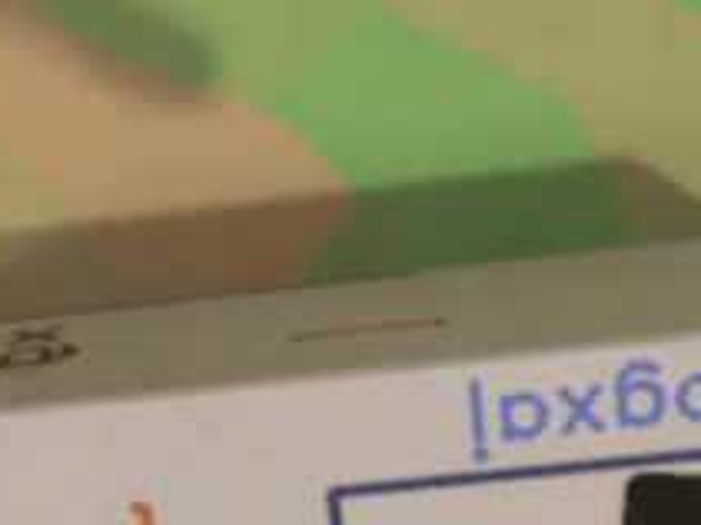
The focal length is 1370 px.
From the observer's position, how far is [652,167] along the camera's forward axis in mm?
214

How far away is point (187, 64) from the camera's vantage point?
0.672 feet

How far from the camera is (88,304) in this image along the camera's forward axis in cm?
21.4

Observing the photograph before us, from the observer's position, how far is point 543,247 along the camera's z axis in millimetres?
216

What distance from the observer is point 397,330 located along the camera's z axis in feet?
0.621

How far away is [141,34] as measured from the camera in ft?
0.666

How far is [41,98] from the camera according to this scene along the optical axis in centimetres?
20.4

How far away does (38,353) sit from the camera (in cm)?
19.4
